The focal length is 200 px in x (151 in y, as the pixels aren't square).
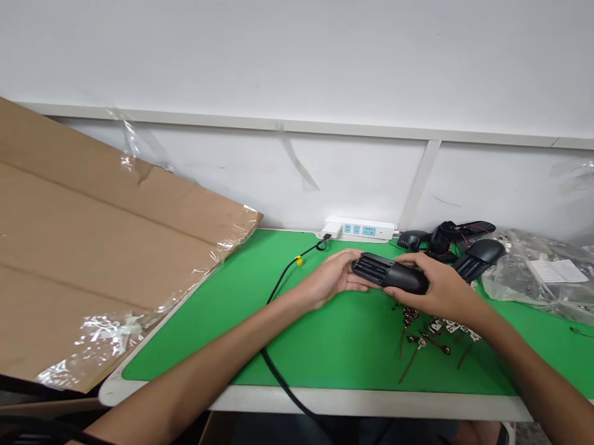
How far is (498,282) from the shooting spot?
29.2 cm

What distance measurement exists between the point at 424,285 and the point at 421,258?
5.9cm

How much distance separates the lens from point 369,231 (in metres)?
0.475

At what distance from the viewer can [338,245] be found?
486 millimetres

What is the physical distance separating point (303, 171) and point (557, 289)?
58.8cm

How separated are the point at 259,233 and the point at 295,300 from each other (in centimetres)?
29.1

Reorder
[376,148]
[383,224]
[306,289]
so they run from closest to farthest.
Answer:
1. [306,289]
2. [376,148]
3. [383,224]

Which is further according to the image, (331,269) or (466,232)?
(466,232)

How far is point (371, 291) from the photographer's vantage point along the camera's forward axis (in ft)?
1.178

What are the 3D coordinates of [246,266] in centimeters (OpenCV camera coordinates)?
(-10.1, 12.6, 47.9)

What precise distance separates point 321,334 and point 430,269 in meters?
0.212

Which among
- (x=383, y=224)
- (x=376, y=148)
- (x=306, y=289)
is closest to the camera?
(x=306, y=289)

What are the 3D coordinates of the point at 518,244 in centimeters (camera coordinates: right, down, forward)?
(49.4, 6.9, 32.0)

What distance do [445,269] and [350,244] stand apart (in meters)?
0.264

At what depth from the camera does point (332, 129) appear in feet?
1.157

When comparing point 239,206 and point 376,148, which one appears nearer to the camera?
point 376,148

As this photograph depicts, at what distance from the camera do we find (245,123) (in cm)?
40.2

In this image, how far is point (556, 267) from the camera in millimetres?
262

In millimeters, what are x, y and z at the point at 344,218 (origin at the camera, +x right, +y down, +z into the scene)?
(119, -14, 490)

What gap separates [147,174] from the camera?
481mm

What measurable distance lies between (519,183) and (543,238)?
19.5cm

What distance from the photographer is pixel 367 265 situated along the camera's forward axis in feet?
1.067

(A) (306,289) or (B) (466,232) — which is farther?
(B) (466,232)
